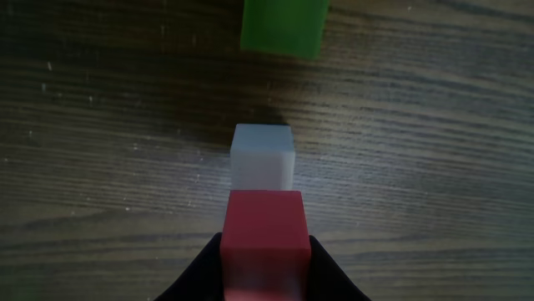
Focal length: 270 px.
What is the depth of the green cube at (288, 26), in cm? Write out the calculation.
Physical size ≈ 2.5 cm
Opposite edges: (242, 21), (322, 30)
Apparent size = √((322 − 242)² + (30 − 21)²) = 81 px
Depth = focal length × physical size ÷ apparent size = 270 × 2.5 ÷ 81 = 8.3 cm
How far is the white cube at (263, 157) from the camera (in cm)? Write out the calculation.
Physical size ≈ 2.5 cm
Opposite edges: (230, 157), (294, 157)
Apparent size = 294 − 230 = 64 px
Depth = focal length × physical size ÷ apparent size = 270 × 2.5 ÷ 64 = 10.5 cm
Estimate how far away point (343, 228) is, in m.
0.159
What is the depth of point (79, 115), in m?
0.126
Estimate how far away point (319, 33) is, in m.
0.086
